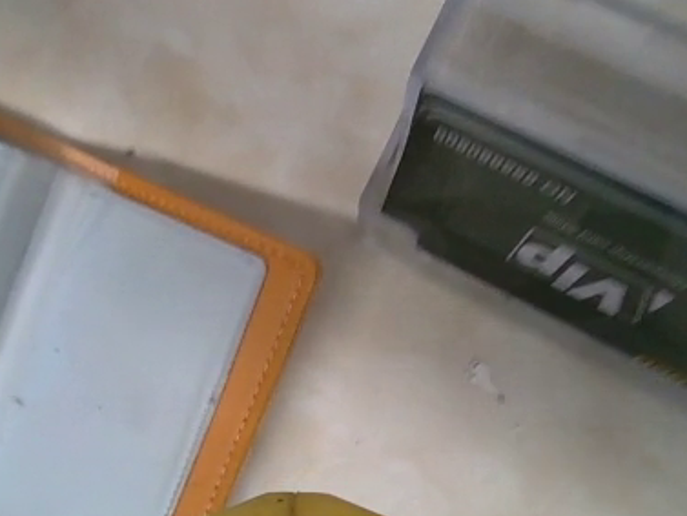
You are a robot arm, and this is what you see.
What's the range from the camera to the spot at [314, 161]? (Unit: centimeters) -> about 18.0 cm
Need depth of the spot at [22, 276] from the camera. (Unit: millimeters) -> about 176 mm
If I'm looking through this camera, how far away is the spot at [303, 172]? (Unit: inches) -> about 7.1 in
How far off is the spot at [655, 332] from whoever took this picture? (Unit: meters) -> about 0.149 m
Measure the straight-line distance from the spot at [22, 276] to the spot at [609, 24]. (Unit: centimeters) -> about 15.6 cm
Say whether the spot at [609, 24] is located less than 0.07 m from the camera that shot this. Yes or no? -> no
